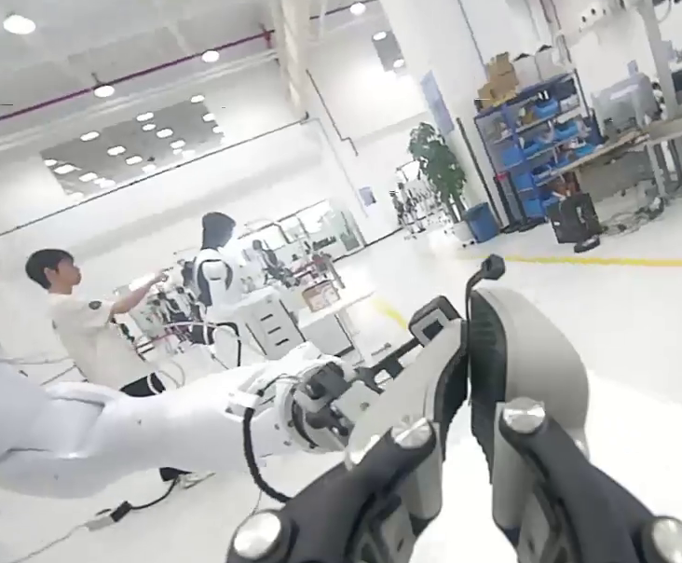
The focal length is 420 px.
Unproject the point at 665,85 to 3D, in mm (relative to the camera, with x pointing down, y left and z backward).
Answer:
(-1786, -2867, -3186)

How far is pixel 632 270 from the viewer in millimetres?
2363

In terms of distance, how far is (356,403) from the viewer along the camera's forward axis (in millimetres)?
248

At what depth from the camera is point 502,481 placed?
81 millimetres

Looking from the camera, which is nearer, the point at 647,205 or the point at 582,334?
the point at 582,334

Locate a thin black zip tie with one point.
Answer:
(493,266)

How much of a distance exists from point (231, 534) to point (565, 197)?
145.39 inches

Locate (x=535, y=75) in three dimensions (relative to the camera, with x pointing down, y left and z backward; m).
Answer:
(-2.267, -2.121, -4.310)

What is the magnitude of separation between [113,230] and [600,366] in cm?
736.5

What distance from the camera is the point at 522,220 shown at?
4732 mm

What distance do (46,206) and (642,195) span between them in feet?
26.35

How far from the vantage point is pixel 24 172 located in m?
7.62

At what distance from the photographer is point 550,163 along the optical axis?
4386 mm

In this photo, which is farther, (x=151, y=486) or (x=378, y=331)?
(x=378, y=331)

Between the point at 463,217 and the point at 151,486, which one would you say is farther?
the point at 463,217

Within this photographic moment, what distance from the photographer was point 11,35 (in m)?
6.26

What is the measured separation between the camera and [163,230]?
24.550 feet

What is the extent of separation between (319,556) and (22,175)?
8756mm
